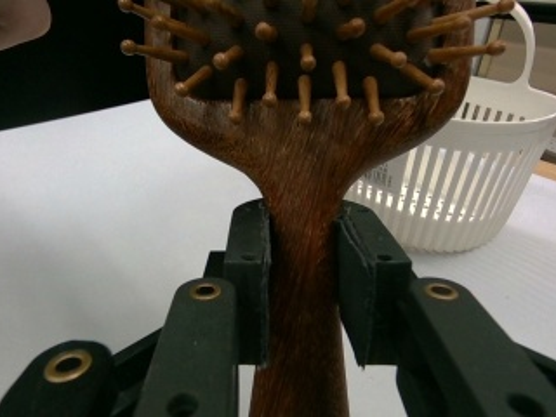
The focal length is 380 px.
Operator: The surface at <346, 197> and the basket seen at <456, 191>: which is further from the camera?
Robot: surface at <346, 197>
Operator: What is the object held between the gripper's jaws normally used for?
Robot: It is normally used for brushing and detangling hair.
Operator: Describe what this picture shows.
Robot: A dark gripper holds a wooden paddle hairbrush by its handle above a white surface, with a white slotted plastic basket behind it.
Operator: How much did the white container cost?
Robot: Can't tell from the photo.
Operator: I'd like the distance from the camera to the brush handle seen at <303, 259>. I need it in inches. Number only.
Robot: 3.4
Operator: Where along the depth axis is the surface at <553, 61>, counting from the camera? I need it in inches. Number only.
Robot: 46.0
